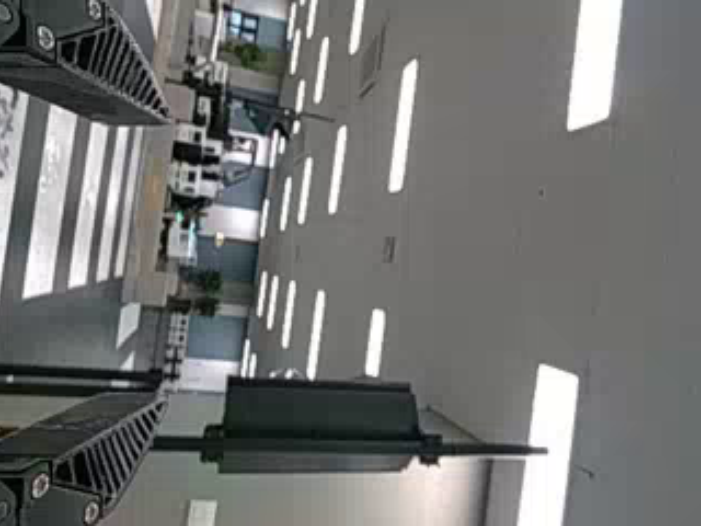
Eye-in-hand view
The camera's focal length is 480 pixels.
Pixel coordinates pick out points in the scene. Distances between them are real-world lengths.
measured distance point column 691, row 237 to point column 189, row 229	7.8 metres.
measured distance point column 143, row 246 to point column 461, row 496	5.0 metres.
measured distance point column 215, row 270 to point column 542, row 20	8.6 metres.
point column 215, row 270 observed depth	10.2 metres.
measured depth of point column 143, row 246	6.0 metres.
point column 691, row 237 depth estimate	1.7 metres.
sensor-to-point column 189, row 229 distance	8.4 metres.
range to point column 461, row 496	2.5 metres.
